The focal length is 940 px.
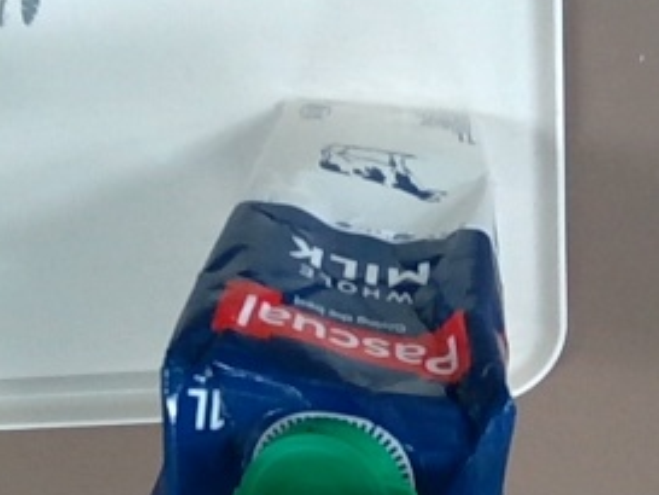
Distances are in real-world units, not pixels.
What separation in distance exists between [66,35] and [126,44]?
23 mm

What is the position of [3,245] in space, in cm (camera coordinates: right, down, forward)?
(-13.4, -0.1, 38.6)

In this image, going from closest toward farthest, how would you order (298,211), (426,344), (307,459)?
1. (307,459)
2. (426,344)
3. (298,211)

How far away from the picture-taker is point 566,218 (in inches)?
14.39

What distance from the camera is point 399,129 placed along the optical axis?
321mm

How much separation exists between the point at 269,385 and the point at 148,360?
0.23 metres

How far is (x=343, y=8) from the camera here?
0.34 metres

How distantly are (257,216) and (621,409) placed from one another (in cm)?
21.9

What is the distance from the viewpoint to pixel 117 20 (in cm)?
35.0

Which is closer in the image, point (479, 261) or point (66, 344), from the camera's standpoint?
point (479, 261)

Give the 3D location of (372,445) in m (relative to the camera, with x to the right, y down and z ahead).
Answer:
(0.008, 0.037, 0.175)

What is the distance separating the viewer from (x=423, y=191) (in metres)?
0.27

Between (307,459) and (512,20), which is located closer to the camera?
(307,459)

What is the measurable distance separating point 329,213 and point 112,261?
15.9cm

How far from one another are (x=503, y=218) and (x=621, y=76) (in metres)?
0.07

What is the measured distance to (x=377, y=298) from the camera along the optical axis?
0.713ft

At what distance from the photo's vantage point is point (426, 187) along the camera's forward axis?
27.7 centimetres

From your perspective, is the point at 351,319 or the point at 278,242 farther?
the point at 278,242

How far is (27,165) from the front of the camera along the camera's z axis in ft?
1.22

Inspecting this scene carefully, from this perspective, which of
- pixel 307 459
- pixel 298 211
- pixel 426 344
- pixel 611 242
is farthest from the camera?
pixel 611 242

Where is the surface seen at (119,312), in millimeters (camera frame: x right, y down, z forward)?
(-88, 27, 393)

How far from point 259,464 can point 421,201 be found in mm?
115

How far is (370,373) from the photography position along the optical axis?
18.8cm
